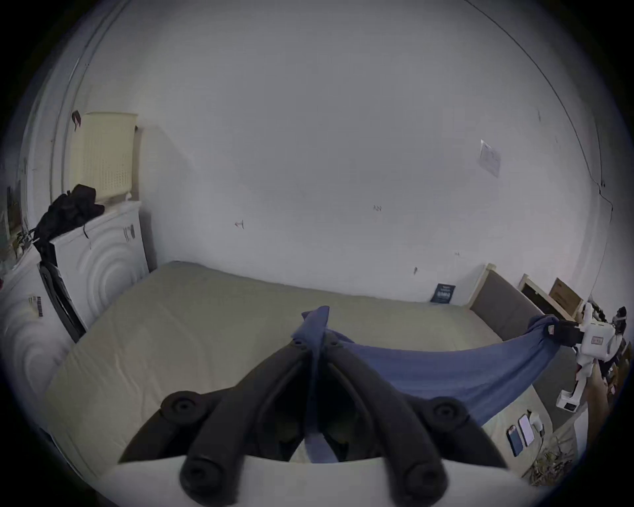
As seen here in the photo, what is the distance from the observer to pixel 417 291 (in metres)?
1.037

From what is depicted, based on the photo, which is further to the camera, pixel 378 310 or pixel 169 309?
pixel 378 310

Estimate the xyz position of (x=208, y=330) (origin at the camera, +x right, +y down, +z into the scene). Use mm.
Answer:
(-381, 268, 551)

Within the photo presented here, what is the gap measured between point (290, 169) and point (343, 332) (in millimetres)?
724

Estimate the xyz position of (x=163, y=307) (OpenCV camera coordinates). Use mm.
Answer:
(-610, 210, 562)

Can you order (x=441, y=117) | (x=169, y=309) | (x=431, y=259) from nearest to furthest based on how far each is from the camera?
(x=169, y=309), (x=441, y=117), (x=431, y=259)

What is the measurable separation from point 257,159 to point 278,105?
263 millimetres

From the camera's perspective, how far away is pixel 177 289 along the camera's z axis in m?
0.677

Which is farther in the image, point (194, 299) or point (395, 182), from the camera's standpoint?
point (395, 182)

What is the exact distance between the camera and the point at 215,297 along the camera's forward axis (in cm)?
72.0

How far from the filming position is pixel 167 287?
0.662m

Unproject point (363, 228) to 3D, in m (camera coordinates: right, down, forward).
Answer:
(0.220, -0.124, 0.875)

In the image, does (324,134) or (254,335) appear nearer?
(254,335)

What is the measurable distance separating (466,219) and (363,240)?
2.161 ft

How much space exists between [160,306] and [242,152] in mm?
741

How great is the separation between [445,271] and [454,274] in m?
0.091

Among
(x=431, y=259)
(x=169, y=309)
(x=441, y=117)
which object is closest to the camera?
(x=169, y=309)

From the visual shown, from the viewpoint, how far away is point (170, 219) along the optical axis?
83.4cm

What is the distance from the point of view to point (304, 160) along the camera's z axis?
29.37 inches

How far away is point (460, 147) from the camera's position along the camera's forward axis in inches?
27.41

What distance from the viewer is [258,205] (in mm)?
821

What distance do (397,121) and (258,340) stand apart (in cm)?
106.8

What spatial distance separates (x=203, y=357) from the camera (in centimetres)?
45.0
